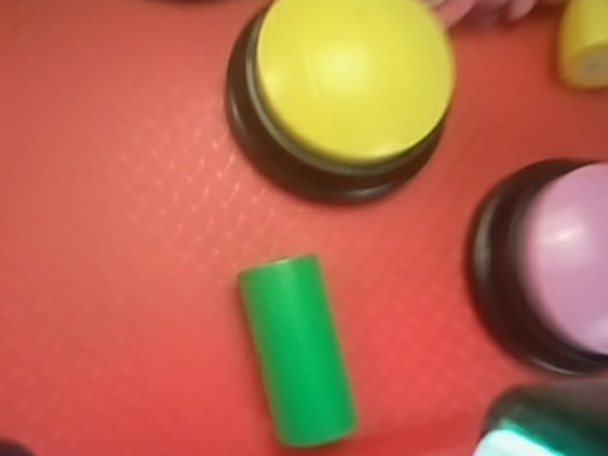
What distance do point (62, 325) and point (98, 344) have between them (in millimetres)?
15

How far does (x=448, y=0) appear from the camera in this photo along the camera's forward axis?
236 mm

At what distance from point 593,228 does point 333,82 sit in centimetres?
10.8

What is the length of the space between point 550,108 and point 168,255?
181mm

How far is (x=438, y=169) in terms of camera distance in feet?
0.79

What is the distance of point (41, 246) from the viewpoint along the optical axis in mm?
201

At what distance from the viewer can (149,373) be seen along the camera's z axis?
0.20 m

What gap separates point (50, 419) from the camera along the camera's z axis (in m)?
0.19

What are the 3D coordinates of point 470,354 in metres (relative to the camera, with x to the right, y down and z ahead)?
(0.067, 0.050, 0.226)

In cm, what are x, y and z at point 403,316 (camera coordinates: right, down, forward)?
(4.0, 3.5, 22.4)

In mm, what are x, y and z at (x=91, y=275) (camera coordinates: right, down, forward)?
(-78, 17, 203)

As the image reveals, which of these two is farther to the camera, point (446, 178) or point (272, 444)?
point (446, 178)

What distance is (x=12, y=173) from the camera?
204mm

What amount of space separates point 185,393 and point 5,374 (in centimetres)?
6.4

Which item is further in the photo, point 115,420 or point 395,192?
point 395,192

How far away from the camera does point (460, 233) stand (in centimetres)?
23.6

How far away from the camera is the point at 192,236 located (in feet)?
0.70

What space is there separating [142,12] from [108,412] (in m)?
0.16

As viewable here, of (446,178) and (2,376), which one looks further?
(446,178)

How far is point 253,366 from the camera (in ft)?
0.68

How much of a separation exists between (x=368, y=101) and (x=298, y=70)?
2.6 centimetres
